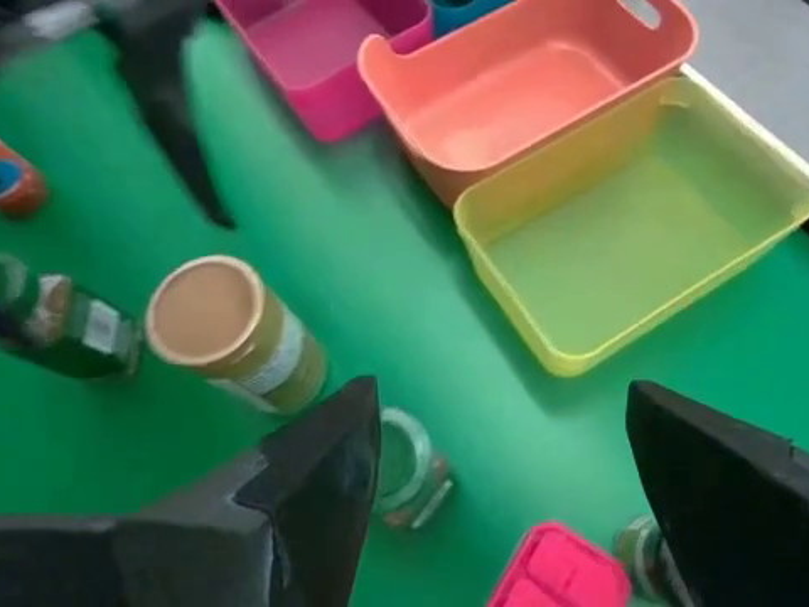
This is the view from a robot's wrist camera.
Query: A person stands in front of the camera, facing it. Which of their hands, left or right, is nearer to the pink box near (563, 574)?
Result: left
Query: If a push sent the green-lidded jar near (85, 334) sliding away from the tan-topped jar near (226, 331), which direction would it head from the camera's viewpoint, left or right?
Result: left
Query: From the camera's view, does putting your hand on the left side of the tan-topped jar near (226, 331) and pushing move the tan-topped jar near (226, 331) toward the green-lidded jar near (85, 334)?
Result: no
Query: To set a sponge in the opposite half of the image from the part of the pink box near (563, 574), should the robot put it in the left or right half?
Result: left
